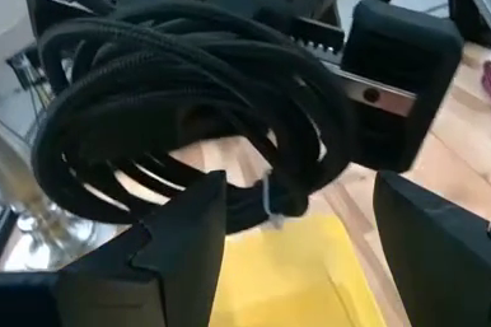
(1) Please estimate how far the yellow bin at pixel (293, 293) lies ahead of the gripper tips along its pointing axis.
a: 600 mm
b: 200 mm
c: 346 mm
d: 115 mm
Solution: b: 200 mm
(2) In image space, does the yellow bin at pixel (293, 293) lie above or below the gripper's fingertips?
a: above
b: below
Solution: b: below
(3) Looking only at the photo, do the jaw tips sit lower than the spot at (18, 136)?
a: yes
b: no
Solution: a: yes
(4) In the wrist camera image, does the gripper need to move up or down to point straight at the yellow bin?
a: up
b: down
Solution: b: down
